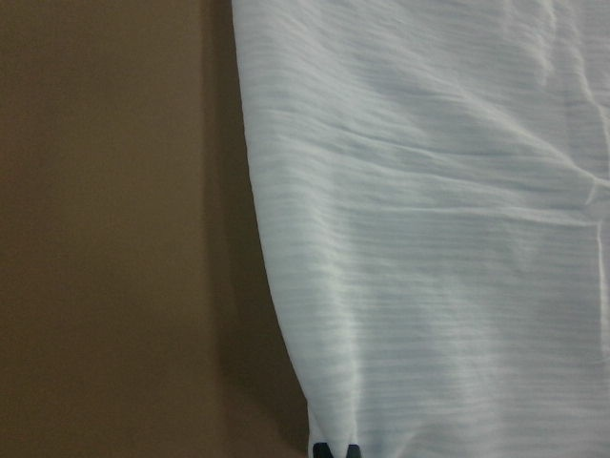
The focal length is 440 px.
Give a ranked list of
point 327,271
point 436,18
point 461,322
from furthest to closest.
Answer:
point 436,18, point 461,322, point 327,271

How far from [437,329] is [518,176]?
0.085 meters

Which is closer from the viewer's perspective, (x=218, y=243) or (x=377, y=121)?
(x=218, y=243)

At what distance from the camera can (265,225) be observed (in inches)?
6.78

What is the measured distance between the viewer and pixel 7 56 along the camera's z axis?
17.2cm

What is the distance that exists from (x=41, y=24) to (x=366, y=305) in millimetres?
175

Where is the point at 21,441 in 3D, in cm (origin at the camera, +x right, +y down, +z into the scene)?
(-10.0, 7.4, 15.5)

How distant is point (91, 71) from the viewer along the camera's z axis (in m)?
0.178

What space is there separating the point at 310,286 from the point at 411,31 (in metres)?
0.136

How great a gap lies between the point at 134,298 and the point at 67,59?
99 millimetres

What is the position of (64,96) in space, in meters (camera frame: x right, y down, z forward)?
(-0.095, -0.053, 0.174)

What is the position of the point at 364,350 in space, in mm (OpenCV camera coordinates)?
(24, 49, 181)

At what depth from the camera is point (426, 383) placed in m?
0.185

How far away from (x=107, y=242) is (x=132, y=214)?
14 mm

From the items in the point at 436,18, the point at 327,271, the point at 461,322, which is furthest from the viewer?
the point at 436,18

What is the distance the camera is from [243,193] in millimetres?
184

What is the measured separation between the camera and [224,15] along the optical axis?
19.3 centimetres

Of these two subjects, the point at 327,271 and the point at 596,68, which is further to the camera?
the point at 596,68

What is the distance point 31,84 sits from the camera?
0.173 metres

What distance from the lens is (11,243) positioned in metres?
0.163

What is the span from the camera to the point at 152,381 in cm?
16.6

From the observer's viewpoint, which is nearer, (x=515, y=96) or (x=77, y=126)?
(x=77, y=126)

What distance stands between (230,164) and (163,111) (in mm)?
35
